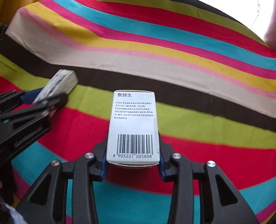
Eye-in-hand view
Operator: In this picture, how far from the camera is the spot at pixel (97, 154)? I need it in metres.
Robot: 0.081
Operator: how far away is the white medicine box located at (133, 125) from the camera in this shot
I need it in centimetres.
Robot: 9.4
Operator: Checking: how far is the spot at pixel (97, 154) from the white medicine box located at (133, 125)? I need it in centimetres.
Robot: 3.6
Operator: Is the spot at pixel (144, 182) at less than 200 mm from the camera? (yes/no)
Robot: Yes.
